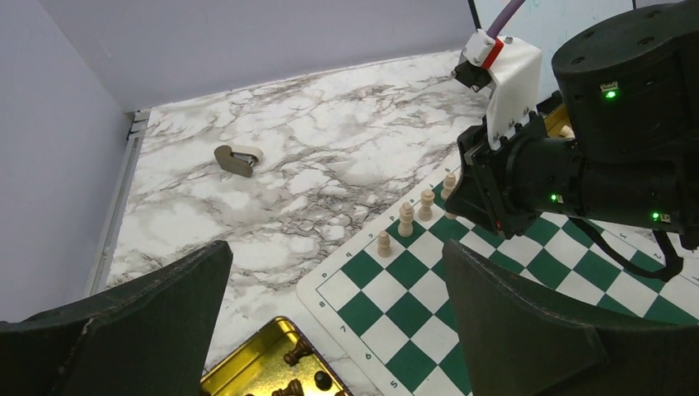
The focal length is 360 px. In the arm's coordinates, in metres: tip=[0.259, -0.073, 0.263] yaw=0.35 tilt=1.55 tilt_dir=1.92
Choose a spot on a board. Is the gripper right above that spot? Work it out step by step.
Board: pixel (374, 297)
Going straight down, the gripper lands at: (368, 382)
Gap right in the picture: about 0.010 m
Gap up in the picture: about 0.086 m
Picture right, in the arm's axes = (cos(yaw), sin(yaw)) = (cos(0.35), sin(0.35)) = (0.939, 0.343)
Picture up, in the arm's axes = (-sin(yaw), cos(yaw)) = (-0.343, 0.939)
Move = gap right * picture right + gap up * picture up = 0.010 * (0.939, 0.343) + 0.086 * (-0.343, 0.939) = (-0.020, 0.084) m
Goal = tip + move = (0.259, -0.073) + (-0.020, 0.084) = (0.239, 0.011) m
Length of the move = sqrt((-0.020)^2 + 0.084^2) = 0.086 m
Lined up (within 0.02 m)? 0.086 >= 0.02, so no
